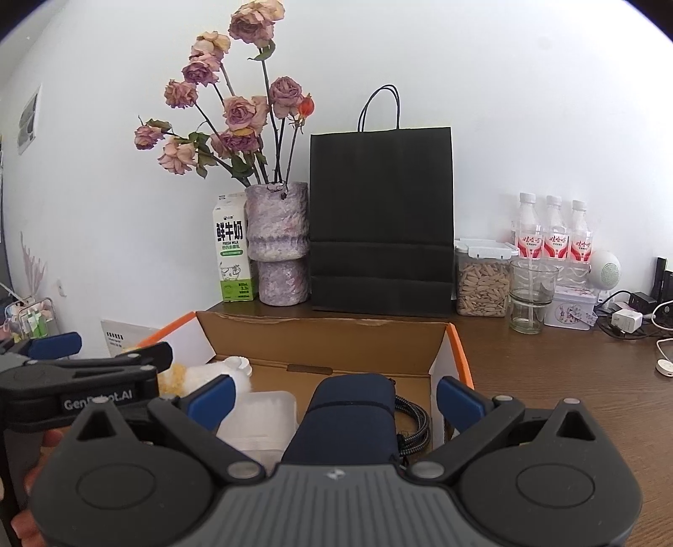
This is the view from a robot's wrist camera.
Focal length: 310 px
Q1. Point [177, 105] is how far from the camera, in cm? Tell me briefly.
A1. The distance between the lens and point [177, 105] is 46.1 centimeters.

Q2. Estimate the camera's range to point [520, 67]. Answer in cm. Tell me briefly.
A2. The depth of point [520, 67] is 42.5 centimeters.

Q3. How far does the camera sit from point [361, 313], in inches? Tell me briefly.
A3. The distance between the lens and point [361, 313] is 22.7 inches.

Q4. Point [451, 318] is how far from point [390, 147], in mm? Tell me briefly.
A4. The direct distance between point [390, 147] and point [451, 318] works out to 316 millimeters.

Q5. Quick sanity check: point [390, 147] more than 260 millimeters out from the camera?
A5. yes

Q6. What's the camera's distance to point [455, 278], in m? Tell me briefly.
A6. Point [455, 278] is at a depth of 0.530 meters.

